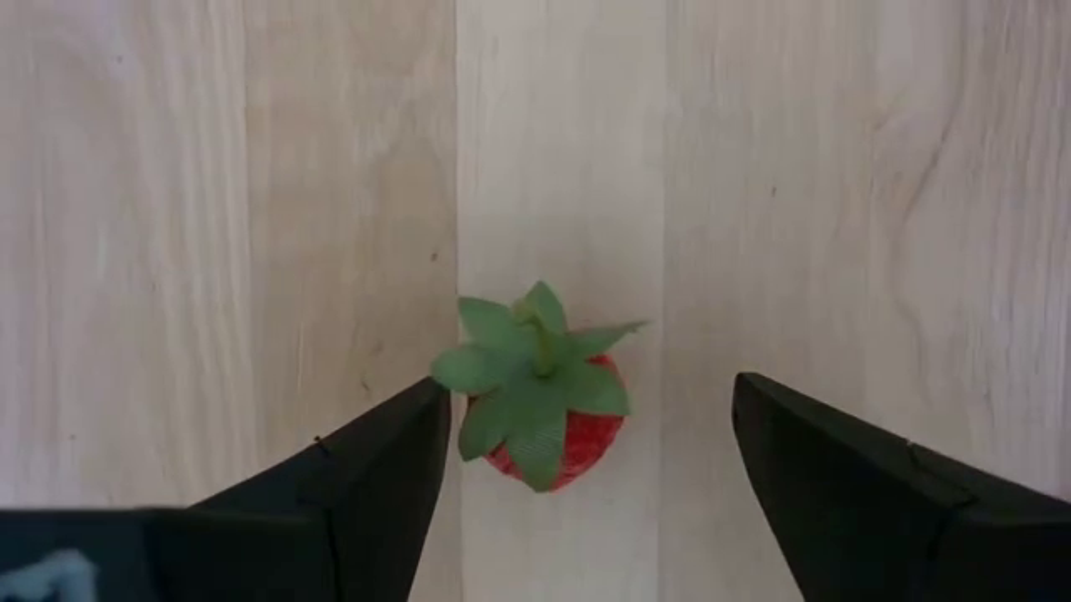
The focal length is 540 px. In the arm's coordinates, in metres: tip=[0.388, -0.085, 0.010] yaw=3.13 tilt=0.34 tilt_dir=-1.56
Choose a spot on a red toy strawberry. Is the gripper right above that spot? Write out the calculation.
Red toy strawberry: at (544, 398)
Where the gripper would land: (589, 395)
Gap right in the picture ≈ -0.009 m
Gap up in the picture ≈ 0.001 m
Picture right, in the arm's axes = (cos(yaw), sin(yaw)) = (cos(3.13), sin(3.13)) = (-1.000, 0.012)
Picture up, in the arm's axes = (-sin(yaw), cos(yaw)) = (-0.012, -1.000)
Move = gap right * picture right + gap up * picture up = -0.009 * (-1.000, 0.012) + 0.001 * (-0.012, -1.000) = (0.009, -0.001) m
Goal = tip + move = (0.388, -0.085) + (0.009, -0.001) = (0.397, -0.086) m
Distance to move = sqrt(0.009^2 + (-0.001)^2) = 0.009 m
Lined up (within 0.02 m)? 0.009 < 0.02, so yes
